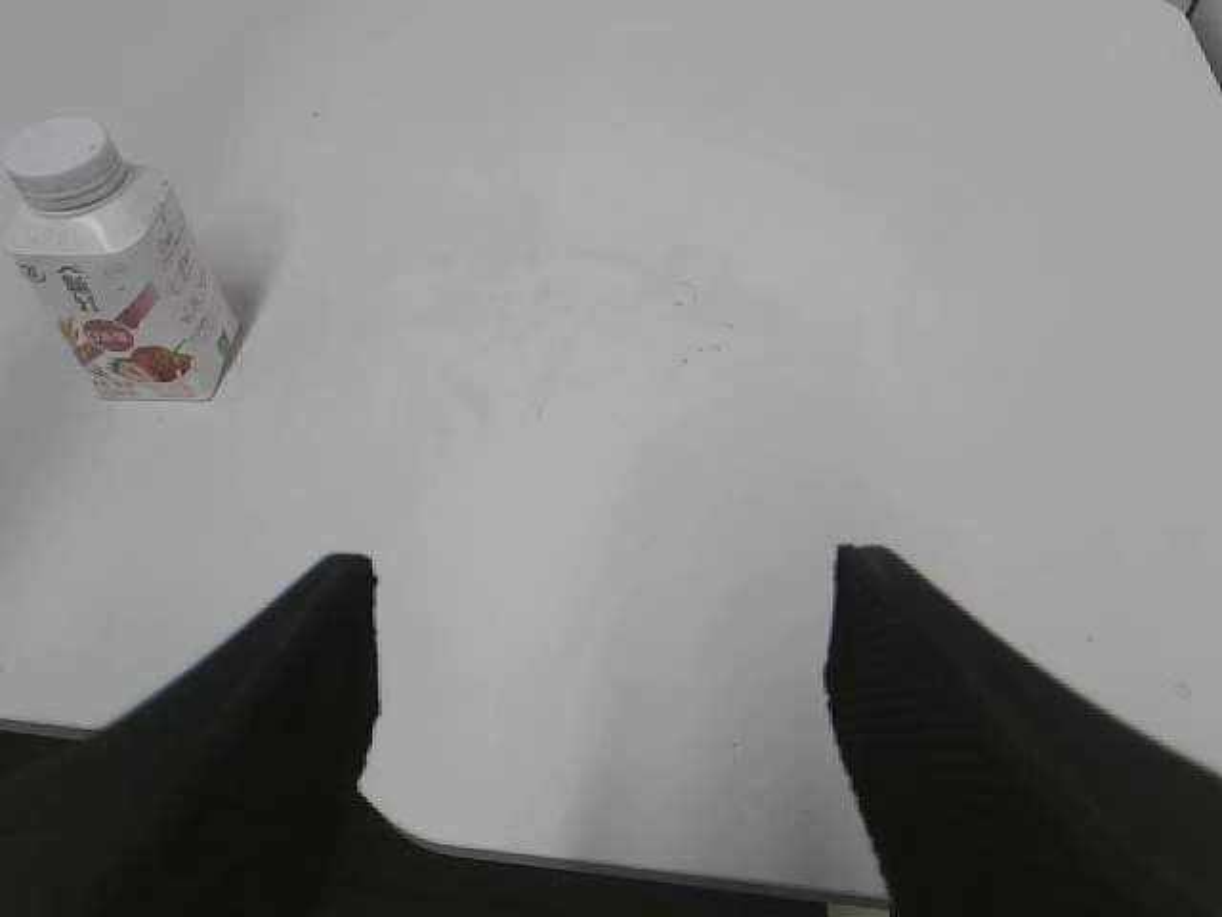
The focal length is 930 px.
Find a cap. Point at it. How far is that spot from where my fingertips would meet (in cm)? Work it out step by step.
Where the fingertips would meet: pixel (606, 620), depth ~ 12.1 cm
Cap: pixel (65, 163), depth ~ 35.7 cm
Forward = object depth - fingertip depth = 35.7 - 12.1 = 23.6 cm
Right of the fingertips ~ -20.6 cm
Down from the fingertips ~ -12.4 cm
Distance = sqrt(forward**2 + right**2 + down**2) = sqrt(23.6**2 + (-20.6)**2 + (-12.4)**2) = 33.7 cm
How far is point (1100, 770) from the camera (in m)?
0.072
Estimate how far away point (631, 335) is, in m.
0.465
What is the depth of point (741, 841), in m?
0.326
